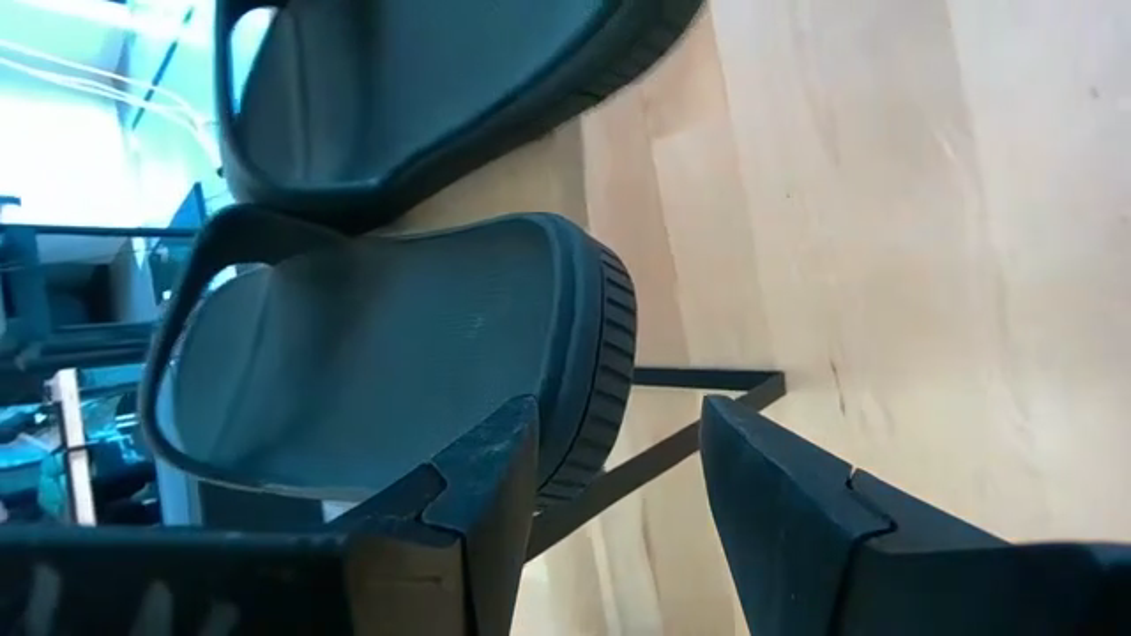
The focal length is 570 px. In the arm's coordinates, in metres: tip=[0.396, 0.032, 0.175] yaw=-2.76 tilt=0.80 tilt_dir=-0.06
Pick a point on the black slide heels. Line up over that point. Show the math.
Black slide heels: at (398, 361)
Going straight down, the gripper lands at: (890, 358)
Gap right in the picture: about -0.075 m
Gap up in the picture: about 0.007 m
Picture right, in the arm's axes = (cos(yaw), sin(yaw)) = (cos(-2.76), sin(-2.76)) = (-0.928, -0.372)
Picture up, in the arm's axes = (-sin(yaw), cos(yaw)) = (0.372, -0.928)
Move = gap right * picture right + gap up * picture up = -0.075 * (-0.928, -0.372) + 0.007 * (0.372, -0.928) = (0.072, 0.021) m
Goal = tip + move = (0.396, 0.032) + (0.072, 0.021) = (0.468, 0.053) m
Length of the move = sqrt(0.072^2 + 0.021^2) = 0.075 m
Lined up already (within 0.02 m)? 0.075 >= 0.02, so no
